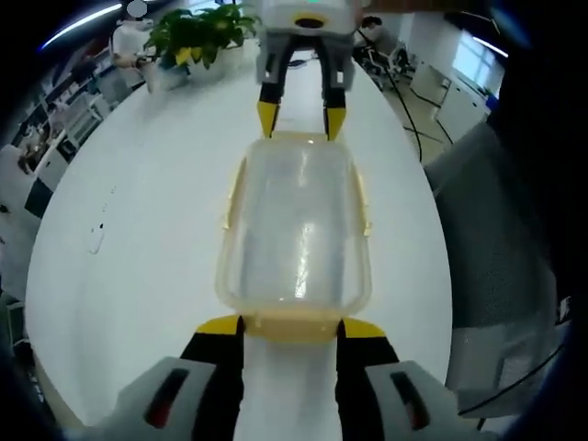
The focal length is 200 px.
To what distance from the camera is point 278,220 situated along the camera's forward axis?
0.20 meters

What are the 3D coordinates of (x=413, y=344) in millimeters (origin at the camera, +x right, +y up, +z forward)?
(147, -141, 168)

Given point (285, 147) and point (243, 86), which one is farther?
point (243, 86)

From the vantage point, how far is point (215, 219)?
23.9cm

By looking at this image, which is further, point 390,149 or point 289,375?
point 390,149

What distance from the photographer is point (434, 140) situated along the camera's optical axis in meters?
1.82

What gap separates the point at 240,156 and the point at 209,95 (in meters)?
0.32

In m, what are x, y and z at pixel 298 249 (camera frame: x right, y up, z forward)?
(0.006, -0.021, 0.184)

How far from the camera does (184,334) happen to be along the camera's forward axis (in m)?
0.17

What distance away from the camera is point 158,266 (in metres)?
0.21

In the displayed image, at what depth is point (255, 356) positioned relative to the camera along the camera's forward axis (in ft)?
0.55

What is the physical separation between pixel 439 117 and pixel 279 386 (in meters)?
3.68

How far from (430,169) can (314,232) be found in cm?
28.3

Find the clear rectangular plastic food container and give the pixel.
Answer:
[296,230]

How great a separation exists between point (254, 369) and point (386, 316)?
157 millimetres

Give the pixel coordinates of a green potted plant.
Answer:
[197,37]

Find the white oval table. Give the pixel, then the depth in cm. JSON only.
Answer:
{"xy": [138, 239], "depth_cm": 22.3}

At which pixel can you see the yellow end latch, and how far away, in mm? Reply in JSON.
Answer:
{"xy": [292, 323], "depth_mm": 110}

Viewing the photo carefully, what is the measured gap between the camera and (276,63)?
14.1cm

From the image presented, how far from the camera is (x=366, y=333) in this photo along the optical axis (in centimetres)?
8.3

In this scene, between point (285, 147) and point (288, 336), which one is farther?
point (285, 147)
